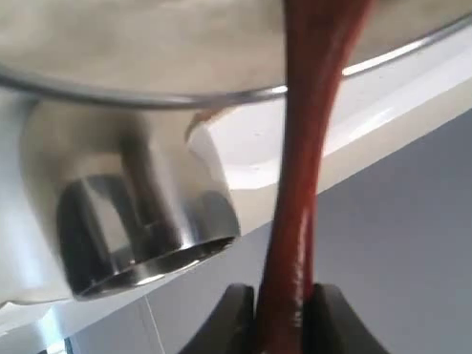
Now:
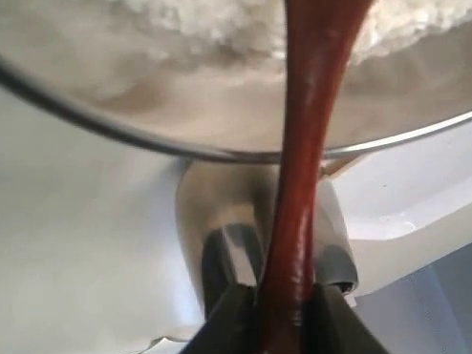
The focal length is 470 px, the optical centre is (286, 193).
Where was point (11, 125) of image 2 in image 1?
out of view
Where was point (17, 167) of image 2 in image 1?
out of view
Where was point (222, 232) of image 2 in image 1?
[82, 184]
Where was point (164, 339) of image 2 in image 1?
[9, 303]
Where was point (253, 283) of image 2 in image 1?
[123, 241]
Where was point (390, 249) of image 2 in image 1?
[256, 197]
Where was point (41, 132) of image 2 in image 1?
out of view
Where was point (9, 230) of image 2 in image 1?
out of view
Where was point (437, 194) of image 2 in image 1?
hidden
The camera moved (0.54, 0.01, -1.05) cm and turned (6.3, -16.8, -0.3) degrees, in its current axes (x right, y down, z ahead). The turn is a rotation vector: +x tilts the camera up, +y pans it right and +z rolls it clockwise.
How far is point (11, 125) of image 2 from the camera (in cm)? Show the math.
In image 1: out of view, so can't triangulate
Depth: about 16.5 cm
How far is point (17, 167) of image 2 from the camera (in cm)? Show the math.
In image 1: out of view, so can't triangulate
Depth: about 18.7 cm
